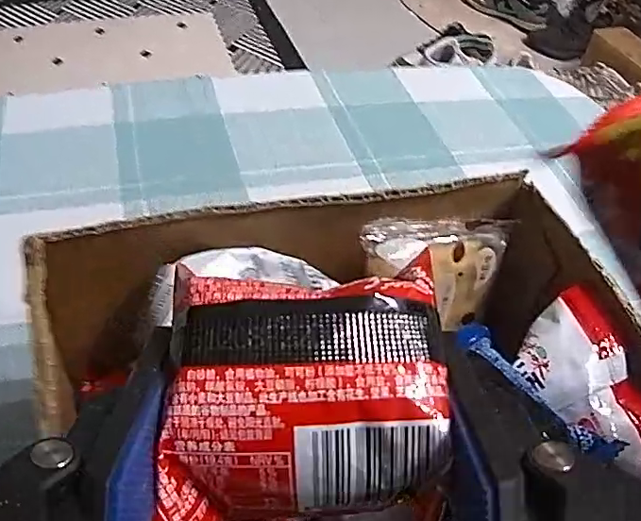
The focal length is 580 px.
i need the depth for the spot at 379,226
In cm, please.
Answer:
25.7 centimetres.
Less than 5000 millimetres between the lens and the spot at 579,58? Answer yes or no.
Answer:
Yes.
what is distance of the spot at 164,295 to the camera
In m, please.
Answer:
0.214 metres.
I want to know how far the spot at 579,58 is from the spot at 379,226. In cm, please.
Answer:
198.9 centimetres.
